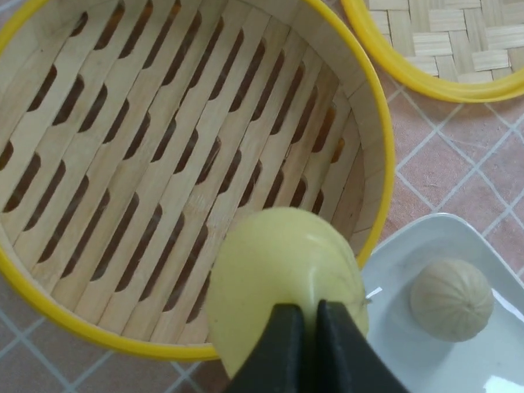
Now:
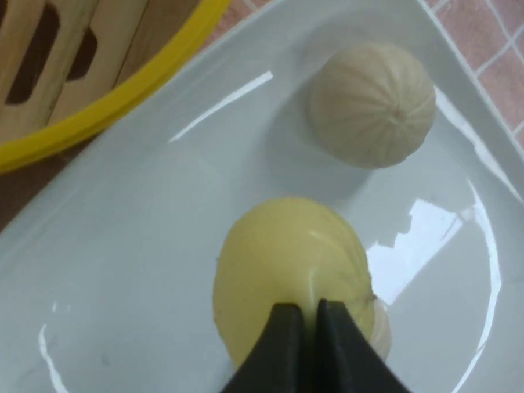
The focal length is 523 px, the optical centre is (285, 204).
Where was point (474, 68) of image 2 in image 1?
[517, 270]
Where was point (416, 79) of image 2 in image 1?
[479, 284]
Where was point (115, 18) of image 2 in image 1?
hidden
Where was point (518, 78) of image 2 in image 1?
out of view
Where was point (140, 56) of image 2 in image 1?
hidden
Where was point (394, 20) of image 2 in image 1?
[459, 244]
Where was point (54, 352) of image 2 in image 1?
out of view
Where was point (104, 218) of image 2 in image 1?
hidden
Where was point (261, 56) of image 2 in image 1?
[378, 270]
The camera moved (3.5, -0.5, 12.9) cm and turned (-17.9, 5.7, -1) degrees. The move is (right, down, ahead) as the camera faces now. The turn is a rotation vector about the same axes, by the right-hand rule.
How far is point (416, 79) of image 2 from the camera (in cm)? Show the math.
Same point in image 1: (479, 284)
Lens distortion: small
Corrected for the turn = (479, 284) rotated by (17.9, -5.7, 1) degrees = (422, 122)
Shift in y = 122 - 79 = 43 px
Pixels from centre = 122 - 204 = -82 px
Depth = (focal length * move down - pixels from centre * move ahead) / shift = (523 * (-0.5) - (-82) * 12.9) / 43 = (-261.5 - (-1057.8)) / 43 = 796.3 / 43 = 18.5 cm
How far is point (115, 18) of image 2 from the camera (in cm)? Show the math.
Same point in image 1: hidden, so can't triangulate
Estimated depth: about 16.6 cm
